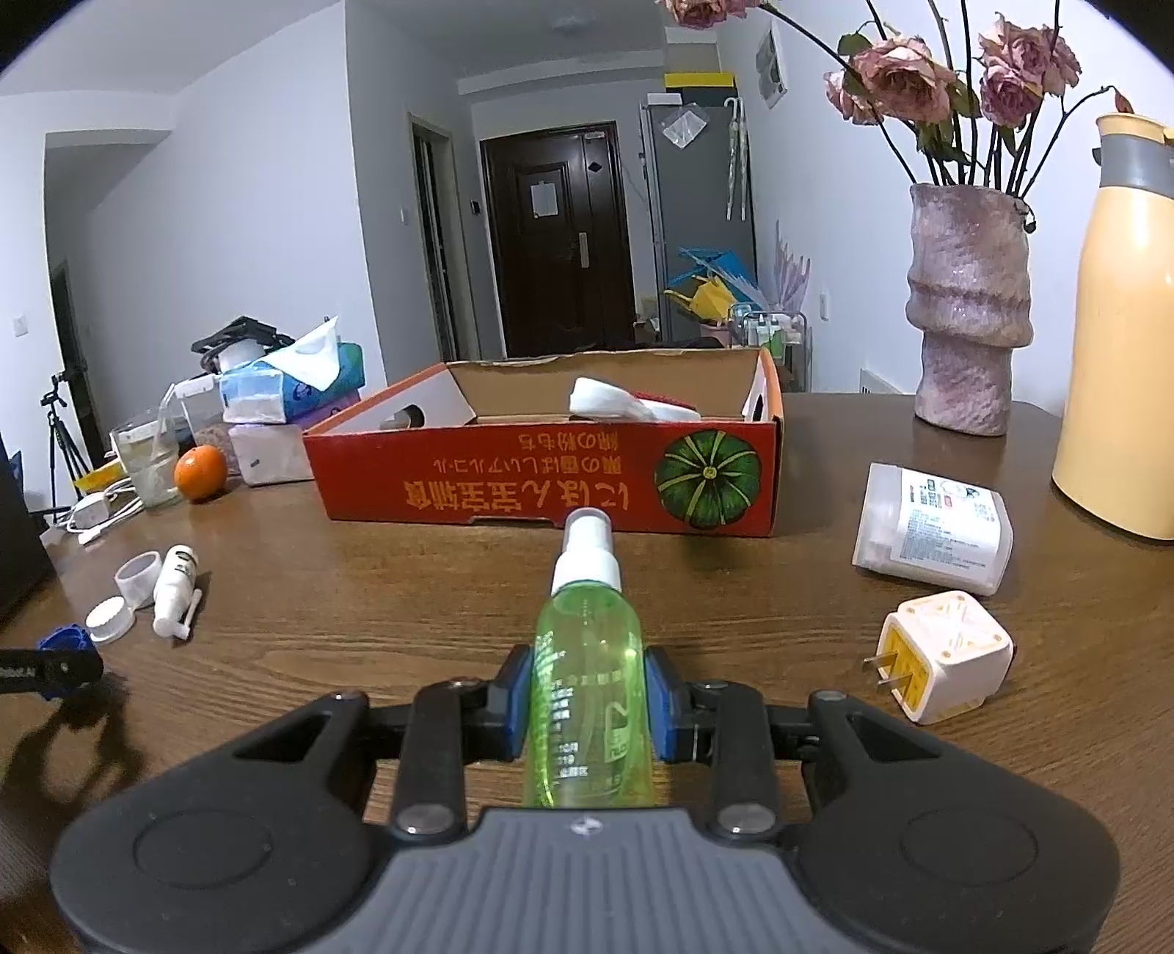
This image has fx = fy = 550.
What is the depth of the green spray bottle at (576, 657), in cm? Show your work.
Physical size ≈ 2.6 cm
Edges: (533, 657), (643, 657)
Apparent size = 643 − 533 = 110 px
Distance from the camera = focal length × physical size ÷ apparent size = 550 × 2.6 ÷ 110 = 13.0 cm
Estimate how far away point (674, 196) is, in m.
2.533
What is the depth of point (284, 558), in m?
0.349
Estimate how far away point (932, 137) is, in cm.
30.3
